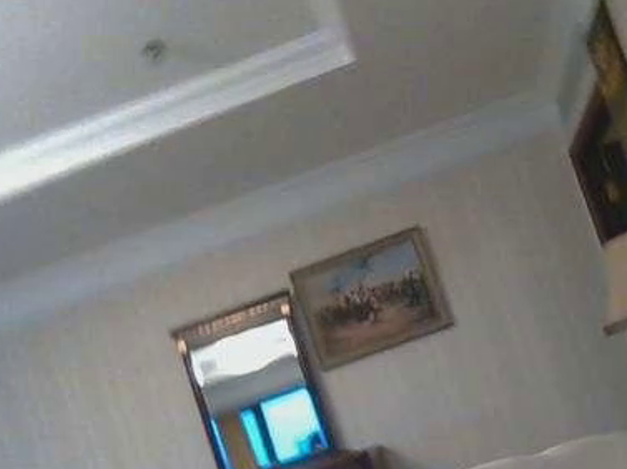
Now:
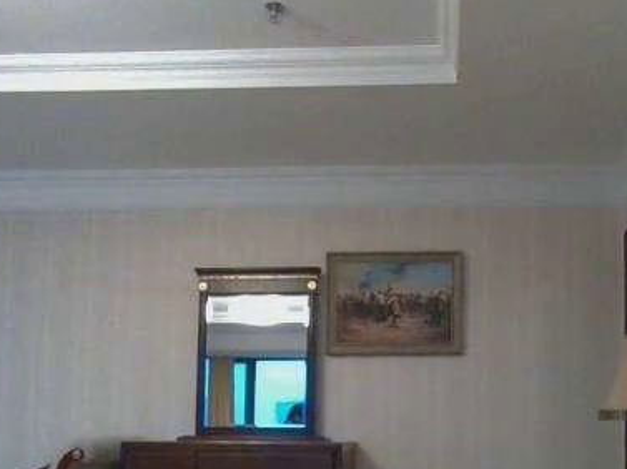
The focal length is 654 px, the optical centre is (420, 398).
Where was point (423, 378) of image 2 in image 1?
[423, 360]
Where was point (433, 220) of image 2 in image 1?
[380, 205]
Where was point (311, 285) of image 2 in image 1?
[285, 308]
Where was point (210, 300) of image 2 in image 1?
[194, 358]
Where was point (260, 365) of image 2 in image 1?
[265, 406]
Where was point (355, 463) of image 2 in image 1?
[386, 463]
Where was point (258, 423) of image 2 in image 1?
[282, 461]
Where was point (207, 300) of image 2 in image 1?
[191, 359]
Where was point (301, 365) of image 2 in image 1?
[304, 393]
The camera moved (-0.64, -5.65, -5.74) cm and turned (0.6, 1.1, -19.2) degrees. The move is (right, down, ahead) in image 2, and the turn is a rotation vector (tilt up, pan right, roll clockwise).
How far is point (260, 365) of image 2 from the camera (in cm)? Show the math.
Match in image 1: (265, 406)
Lens distortion: small
Without the rotation = (265, 406) rotated by (-0.6, -1.1, 19.2) degrees = (257, 359)
Disparity in y = 359 - 365 = -6 px, too small to triangulate
Depth by eye ≈ 379.2 cm
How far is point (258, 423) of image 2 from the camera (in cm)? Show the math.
Match in image 1: (282, 461)
Lens distortion: small
Without the rotation = (282, 461) rotated by (-0.6, -1.1, 19.2) degrees = (255, 417)
Disparity in y = 417 - 423 = -6 px, too small to triangulate
Depth by eye ≈ 377.8 cm
